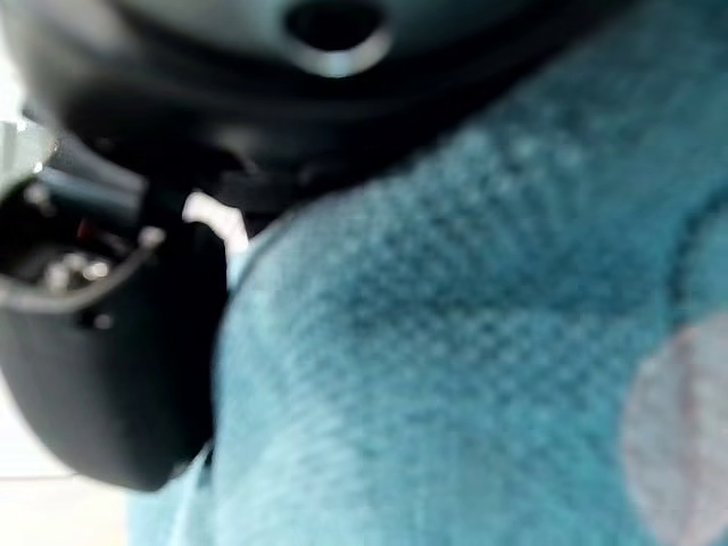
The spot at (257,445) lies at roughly 7.6 cm from the camera.
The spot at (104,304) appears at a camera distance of 6.2 cm.
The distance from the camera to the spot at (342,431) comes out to 6.4 cm.
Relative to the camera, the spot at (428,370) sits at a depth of 6.1 cm.
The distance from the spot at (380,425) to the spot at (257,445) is 3.2 cm.
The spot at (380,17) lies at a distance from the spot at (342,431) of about 6.6 cm.
